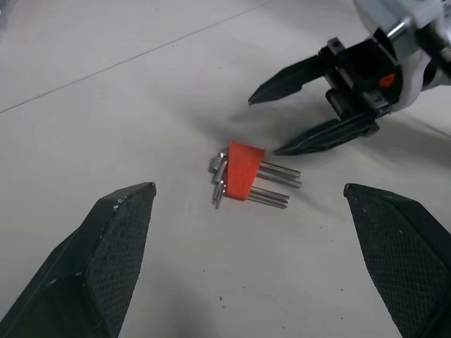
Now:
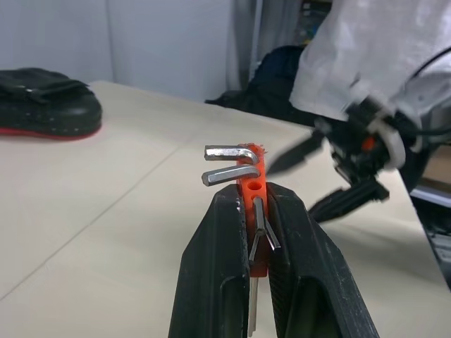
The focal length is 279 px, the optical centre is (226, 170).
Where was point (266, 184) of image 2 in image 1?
on the gripper
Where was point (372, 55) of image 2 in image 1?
out of view
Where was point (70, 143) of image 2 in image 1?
out of view
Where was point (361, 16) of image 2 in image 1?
out of view
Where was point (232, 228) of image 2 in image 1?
on the gripper
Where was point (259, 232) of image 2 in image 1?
on the gripper
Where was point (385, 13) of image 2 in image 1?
out of view
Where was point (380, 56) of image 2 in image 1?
out of view
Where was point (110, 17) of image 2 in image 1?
out of view
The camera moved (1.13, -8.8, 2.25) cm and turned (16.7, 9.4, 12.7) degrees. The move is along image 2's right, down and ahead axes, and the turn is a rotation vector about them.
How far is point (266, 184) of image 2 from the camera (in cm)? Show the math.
Same point in image 1: it moves with the camera, so can't triangulate
Depth by eye ≈ 9.0 cm
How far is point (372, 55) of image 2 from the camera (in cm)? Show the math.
Same point in image 1: out of view, so can't triangulate
Depth by eye ≈ 57.3 cm
